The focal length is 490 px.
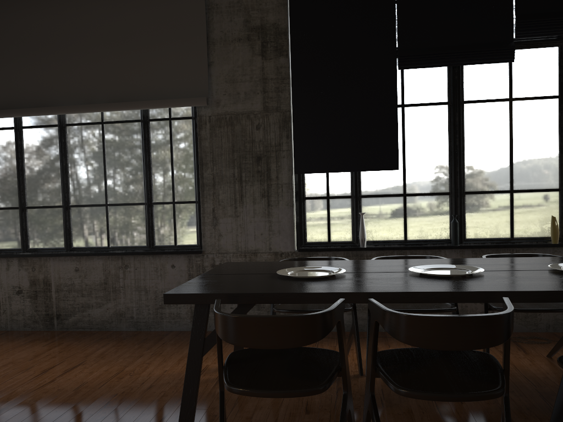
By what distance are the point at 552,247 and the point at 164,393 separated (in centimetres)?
438

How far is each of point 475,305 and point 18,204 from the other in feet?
19.1

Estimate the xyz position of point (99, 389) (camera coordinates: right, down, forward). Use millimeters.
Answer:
(-1563, 1400, 4192)

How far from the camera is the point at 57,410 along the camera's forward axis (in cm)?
377

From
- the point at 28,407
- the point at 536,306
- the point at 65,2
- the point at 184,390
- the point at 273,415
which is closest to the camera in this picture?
the point at 184,390

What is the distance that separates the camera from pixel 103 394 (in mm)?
4080

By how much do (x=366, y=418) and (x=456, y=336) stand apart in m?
0.92

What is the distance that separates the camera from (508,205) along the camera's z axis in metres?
5.57

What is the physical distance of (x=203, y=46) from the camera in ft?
19.0

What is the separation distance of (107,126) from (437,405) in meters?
4.94

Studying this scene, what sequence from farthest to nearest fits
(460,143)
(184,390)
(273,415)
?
(460,143) > (273,415) > (184,390)

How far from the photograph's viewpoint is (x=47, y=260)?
20.5ft

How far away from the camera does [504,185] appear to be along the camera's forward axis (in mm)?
5558

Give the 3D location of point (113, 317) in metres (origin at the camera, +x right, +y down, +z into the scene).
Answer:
(-2.12, 1.15, 6.16)

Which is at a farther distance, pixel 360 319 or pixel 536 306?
pixel 360 319

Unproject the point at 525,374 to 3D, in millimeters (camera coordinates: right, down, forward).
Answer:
(2114, 1279, 4216)

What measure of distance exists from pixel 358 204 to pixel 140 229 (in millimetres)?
2745

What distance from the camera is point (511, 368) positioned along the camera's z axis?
4.37 m

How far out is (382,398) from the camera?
150 inches

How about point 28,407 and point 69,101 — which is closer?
point 28,407

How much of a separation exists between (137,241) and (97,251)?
543 mm

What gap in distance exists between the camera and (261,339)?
246cm

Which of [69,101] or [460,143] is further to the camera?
[69,101]
